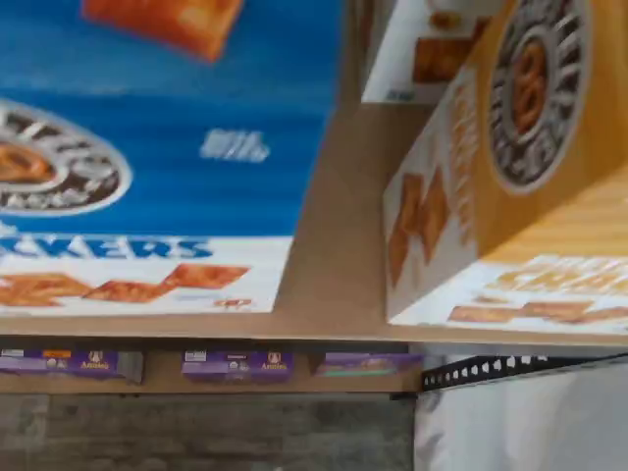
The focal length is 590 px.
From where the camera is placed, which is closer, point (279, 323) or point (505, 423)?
point (279, 323)

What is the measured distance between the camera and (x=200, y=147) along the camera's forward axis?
0.401ft

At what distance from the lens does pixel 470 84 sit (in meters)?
0.203

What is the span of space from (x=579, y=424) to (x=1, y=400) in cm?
86.0

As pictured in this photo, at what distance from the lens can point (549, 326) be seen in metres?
0.301

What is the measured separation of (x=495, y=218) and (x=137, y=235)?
10.6 cm

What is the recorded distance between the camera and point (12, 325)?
29.4 centimetres

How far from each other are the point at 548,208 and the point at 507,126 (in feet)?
0.119

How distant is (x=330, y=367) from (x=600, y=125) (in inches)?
29.50

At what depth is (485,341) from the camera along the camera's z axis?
1.047ft

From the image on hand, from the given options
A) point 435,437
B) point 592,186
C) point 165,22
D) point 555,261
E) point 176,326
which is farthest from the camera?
point 435,437

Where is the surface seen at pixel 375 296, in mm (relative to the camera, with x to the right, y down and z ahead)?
(28, 27, 317)

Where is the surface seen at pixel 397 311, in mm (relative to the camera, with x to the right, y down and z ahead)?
(37, 32, 287)

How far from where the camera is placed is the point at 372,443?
1.004 m

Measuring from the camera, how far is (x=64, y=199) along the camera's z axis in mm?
150

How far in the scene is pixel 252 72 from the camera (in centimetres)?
10.4

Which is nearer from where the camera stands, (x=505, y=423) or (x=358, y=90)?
(x=358, y=90)

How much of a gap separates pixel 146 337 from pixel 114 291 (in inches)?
3.29

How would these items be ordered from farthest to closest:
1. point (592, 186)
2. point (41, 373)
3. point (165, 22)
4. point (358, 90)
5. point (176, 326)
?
point (41, 373), point (358, 90), point (176, 326), point (592, 186), point (165, 22)

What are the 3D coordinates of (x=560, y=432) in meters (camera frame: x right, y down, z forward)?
(0.253, 0.197, 0.633)

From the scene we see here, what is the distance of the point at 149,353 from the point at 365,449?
391mm

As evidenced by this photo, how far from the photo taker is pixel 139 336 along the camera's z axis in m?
0.305

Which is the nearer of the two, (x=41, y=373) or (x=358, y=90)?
(x=358, y=90)
